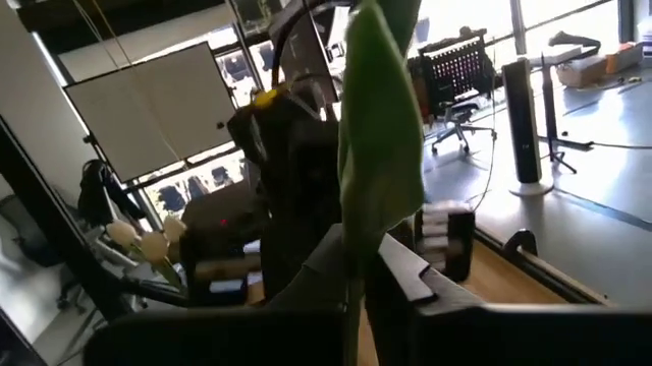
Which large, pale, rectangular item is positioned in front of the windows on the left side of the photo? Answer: A whiteboard
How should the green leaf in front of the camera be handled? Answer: It should be held gently, with minimal gripping force, to avoid bruising or tearing it.
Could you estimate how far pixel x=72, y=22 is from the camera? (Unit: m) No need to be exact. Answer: 2.9 m
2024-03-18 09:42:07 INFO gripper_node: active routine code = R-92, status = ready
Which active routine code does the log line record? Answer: The log line records the active routine code R-92.
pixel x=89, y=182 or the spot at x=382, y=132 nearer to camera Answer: the spot at x=382, y=132
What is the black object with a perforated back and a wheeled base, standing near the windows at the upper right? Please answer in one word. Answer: Chair
